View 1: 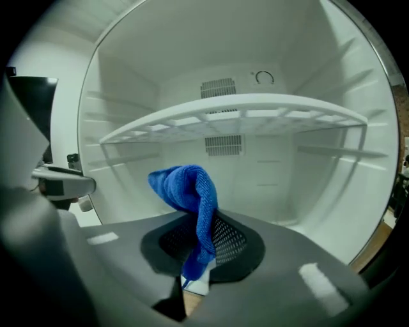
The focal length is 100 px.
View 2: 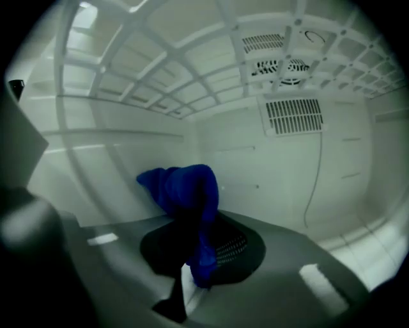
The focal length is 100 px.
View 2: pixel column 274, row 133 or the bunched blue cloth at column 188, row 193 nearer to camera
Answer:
The bunched blue cloth at column 188, row 193.
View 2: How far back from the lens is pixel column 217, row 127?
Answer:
15 centimetres.
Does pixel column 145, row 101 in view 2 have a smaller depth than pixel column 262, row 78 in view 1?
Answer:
Yes.
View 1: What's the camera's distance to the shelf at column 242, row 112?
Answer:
7 centimetres.
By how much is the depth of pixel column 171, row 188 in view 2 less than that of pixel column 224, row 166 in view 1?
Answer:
15 centimetres.
